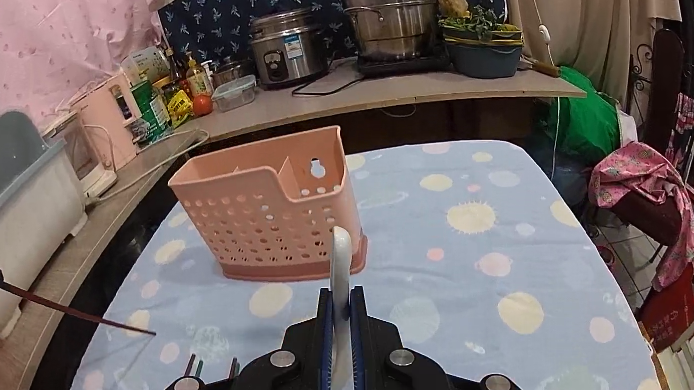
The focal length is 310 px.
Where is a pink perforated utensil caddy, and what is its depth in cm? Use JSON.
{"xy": [265, 216], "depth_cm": 29.8}
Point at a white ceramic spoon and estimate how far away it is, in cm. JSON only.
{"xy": [341, 261], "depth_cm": 11.7}
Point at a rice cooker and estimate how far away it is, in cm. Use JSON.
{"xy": [285, 49], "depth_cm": 86.6}
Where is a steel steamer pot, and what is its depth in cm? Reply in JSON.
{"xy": [390, 12], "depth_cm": 70.6}
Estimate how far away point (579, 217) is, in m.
0.982
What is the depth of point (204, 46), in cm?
112.1
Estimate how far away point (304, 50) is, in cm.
89.1
